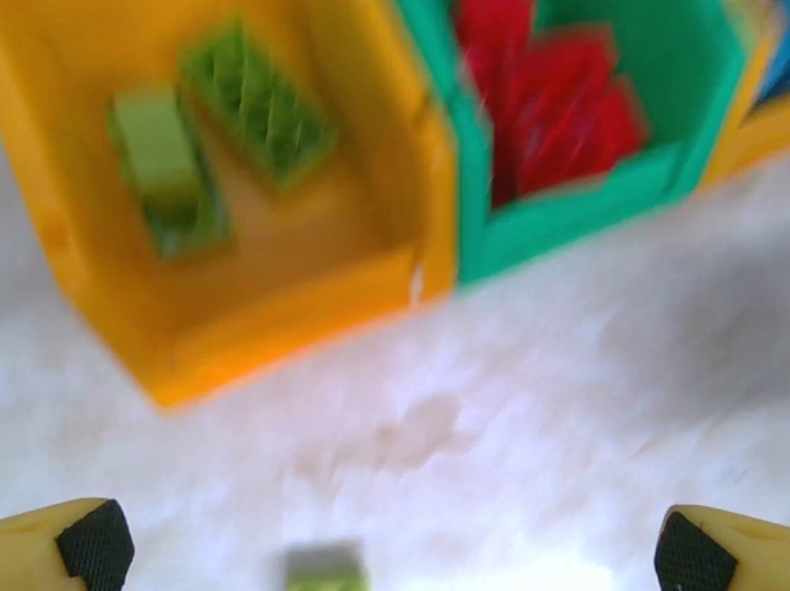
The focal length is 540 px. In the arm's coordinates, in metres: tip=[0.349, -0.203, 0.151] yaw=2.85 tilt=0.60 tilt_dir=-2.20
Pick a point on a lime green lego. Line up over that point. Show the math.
Lime green lego: pixel (288, 136)
Going straight down, the gripper lands at: (317, 449)
Offset right in the image ≈ -0.016 m
Offset up in the image ≈ 0.130 m
Image right, in the arm's axes = (cos(yaw), sin(yaw)) = (cos(2.85), sin(2.85)) = (-0.958, 0.287)
Image up, in the arm's axes = (-sin(yaw), cos(yaw)) = (-0.287, -0.958)
Move = offset right × image right + offset up × image up = -0.016 × (-0.958, 0.287) + 0.130 × (-0.287, -0.958) = (-0.022, -0.129) m
Goal = tip + move = (0.349, -0.203) + (-0.022, -0.129) = (0.327, -0.332) m
Length of the move = √((-0.022)² + (-0.129)²) = 0.131 m
Lined up before moving (within 0.02 m)? 0.131 ≥ 0.02, so no
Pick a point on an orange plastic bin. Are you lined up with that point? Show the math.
Orange plastic bin: pixel (330, 256)
Going straight down, the gripper lands at: (317, 449)
Offset right in the image ≈ 0.004 m
Offset up in the image ≈ 0.084 m
Image right, in the arm's axes = (cos(yaw), sin(yaw)) = (cos(2.85), sin(2.85)) = (-0.958, 0.287)
Image up, in the arm's axes = (-sin(yaw), cos(yaw)) = (-0.287, -0.958)
Move = offset right × image right + offset up × image up = 0.004 × (-0.958, 0.287) + 0.084 × (-0.287, -0.958) = (-0.028, -0.079) m
Goal = tip + move = (0.349, -0.203) + (-0.028, -0.079) = (0.321, -0.282) m
Length of the move = √((-0.028)² + (-0.079)²) = 0.084 m
Lined up (within 0.02 m)? 0.084 ≥ 0.02, so no
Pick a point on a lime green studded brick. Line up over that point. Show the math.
Lime green studded brick: pixel (166, 167)
Going straight down, the gripper lands at: (317, 449)
Offset right in the image ≈ -0.057 m
Offset up in the image ≈ 0.101 m
Image right, in the arm's axes = (cos(yaw), sin(yaw)) = (cos(2.85), sin(2.85)) = (-0.958, 0.287)
Image up, in the arm's axes = (-sin(yaw), cos(yaw)) = (-0.287, -0.958)
Move = offset right × image right + offset up × image up = -0.057 × (-0.958, 0.287) + 0.101 × (-0.287, -0.958) = (0.026, -0.113) m
Goal = tip + move = (0.349, -0.203) + (0.026, -0.113) = (0.375, -0.316) m
Length of the move = √(0.026² + (-0.113)²) = 0.116 m
Lined up before moving (within 0.02 m)? 0.116 ≥ 0.02, so no
